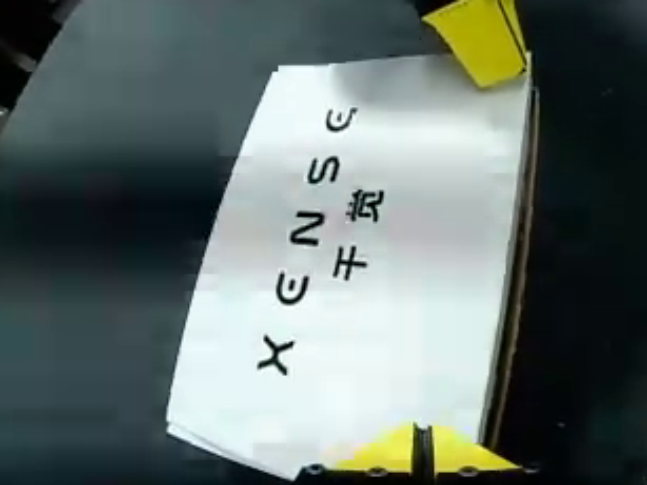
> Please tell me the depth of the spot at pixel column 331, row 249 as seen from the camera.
16.6 cm
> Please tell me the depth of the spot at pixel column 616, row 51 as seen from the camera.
21.4 cm
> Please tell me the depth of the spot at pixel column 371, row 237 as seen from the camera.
15.9 cm
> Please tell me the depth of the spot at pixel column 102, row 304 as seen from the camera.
28.1 cm
